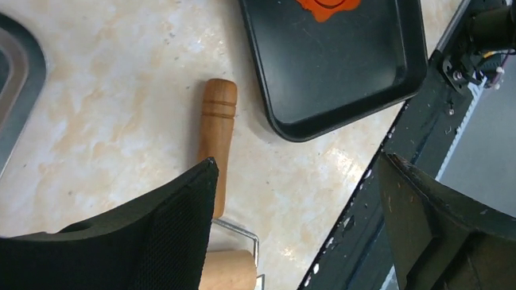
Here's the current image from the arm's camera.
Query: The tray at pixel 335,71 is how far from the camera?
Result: About 384 millimetres from the camera.
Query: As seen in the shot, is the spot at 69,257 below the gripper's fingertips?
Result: Yes.
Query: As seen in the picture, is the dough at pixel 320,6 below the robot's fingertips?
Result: No.
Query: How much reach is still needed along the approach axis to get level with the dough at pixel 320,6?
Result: Around 245 millimetres forward.
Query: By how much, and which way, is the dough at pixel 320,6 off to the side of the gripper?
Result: 18 millimetres to the right, approximately.
